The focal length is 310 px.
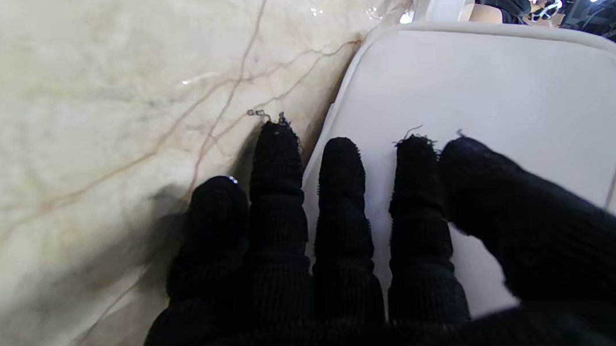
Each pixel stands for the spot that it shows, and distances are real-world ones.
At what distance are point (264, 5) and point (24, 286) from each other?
9.7cm

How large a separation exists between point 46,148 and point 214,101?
4.5cm

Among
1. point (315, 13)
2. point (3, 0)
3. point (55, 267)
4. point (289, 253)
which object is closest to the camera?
point (3, 0)

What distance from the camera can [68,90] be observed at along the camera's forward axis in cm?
6.4

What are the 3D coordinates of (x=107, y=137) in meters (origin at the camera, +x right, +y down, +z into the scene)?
(-0.046, -0.008, 0.075)

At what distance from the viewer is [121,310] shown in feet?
0.33

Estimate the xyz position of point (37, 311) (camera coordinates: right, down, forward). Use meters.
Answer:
(-0.063, 0.032, 0.076)

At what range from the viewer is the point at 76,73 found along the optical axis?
64 mm

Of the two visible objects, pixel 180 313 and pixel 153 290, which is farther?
pixel 153 290

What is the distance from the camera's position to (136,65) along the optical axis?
0.241 ft

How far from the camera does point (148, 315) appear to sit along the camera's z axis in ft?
0.36

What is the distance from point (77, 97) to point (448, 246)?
0.366 ft

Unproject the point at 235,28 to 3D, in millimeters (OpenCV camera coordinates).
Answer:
(-22, -43, 95)

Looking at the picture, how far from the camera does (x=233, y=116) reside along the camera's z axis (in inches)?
4.34

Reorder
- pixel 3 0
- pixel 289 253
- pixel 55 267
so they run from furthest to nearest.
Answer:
1. pixel 289 253
2. pixel 55 267
3. pixel 3 0

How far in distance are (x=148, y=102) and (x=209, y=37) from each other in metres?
0.03

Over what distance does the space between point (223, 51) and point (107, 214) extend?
0.179ft

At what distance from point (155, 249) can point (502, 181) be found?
0.328 ft

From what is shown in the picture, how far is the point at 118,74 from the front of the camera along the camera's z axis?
0.233ft

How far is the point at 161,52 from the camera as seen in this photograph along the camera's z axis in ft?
0.26

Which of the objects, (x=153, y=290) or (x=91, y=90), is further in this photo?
(x=153, y=290)

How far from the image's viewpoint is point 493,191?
7.0 centimetres

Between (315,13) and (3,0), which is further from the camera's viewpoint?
(315,13)
